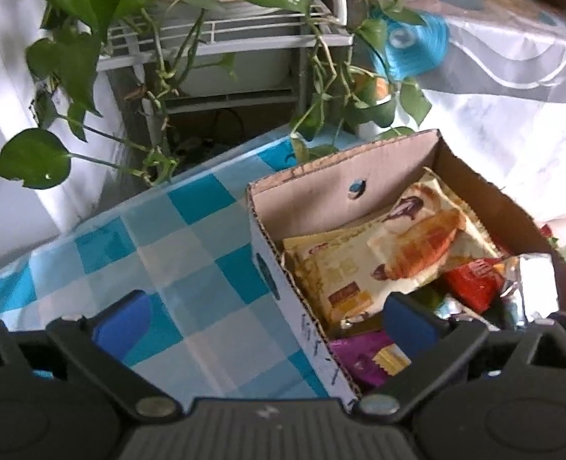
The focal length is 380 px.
Question: Is the blue checked tablecloth at <150, 255> nearer the camera than the cardboard box at <272, 250>, or is it the reverse?
(A) the cardboard box
(B) the blue checked tablecloth
Answer: (A) the cardboard box

Question: Is the silver pouch at <531, 286> nearer the camera than the point at <458, 144>, or is it the reverse?
(A) the point at <458, 144>
(B) the silver pouch at <531, 286>
Answer: (B) the silver pouch at <531, 286>

Question: Is the point at <505, 207> nearer the camera than the red pack at <473, 278>, or is it the reverse?
(A) the red pack at <473, 278>
(B) the point at <505, 207>
Answer: (A) the red pack at <473, 278>

Question: Is the croissant pack at <419, 240> nearer the camera than the point at <440, 29>, or is it the reverse?
(A) the croissant pack at <419, 240>
(B) the point at <440, 29>
Answer: (A) the croissant pack at <419, 240>

Question: Where along the depth axis is the point at <386, 94>, counting from the camera?
(A) 10.1 inches
(B) 25.9 inches
(C) 41.6 inches
(D) 16.1 inches
Answer: (D) 16.1 inches

Question: Looking at this photo, what's the depth of the point at <512, 260>?
(A) 17.8 inches
(B) 8.7 inches
Answer: (B) 8.7 inches

